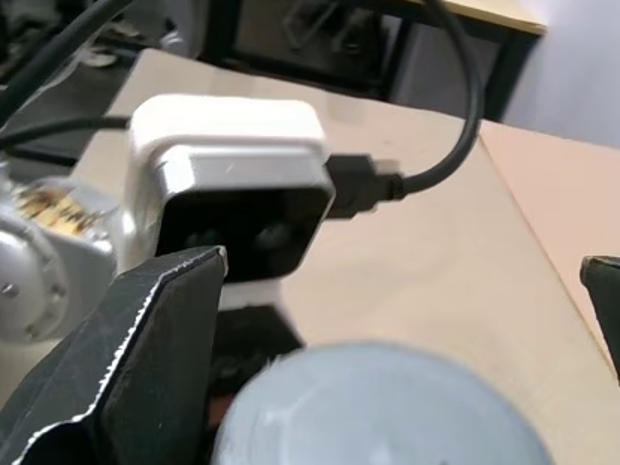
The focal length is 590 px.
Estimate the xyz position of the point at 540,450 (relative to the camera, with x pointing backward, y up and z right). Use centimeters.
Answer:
(-8.9, -3.4, 3.5)

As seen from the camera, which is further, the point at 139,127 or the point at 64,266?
the point at 64,266

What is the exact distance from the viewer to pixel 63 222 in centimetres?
23.3

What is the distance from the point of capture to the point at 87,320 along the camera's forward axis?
73mm

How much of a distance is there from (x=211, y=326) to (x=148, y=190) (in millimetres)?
50

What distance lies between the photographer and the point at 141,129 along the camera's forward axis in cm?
13.3

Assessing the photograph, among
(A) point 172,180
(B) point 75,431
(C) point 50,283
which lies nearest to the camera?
(B) point 75,431

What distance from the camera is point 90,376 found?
0.210 ft

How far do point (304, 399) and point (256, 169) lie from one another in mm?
60

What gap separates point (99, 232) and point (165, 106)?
112 millimetres

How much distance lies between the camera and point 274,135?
0.14 metres

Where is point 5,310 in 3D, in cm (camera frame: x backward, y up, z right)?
(-23.8, -3.0, -11.7)

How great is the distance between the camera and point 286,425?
0.277ft

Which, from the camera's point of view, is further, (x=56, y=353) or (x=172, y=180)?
(x=172, y=180)

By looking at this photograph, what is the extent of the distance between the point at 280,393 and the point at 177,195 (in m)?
0.05

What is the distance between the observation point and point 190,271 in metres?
0.09

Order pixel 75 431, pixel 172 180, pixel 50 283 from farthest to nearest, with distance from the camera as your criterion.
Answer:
pixel 50 283 > pixel 172 180 > pixel 75 431

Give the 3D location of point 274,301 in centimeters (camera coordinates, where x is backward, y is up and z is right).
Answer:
(-16.9, -1.9, -1.0)

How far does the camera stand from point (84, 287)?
0.24 m

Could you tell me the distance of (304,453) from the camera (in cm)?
8.1

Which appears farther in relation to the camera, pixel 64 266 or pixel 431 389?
pixel 64 266
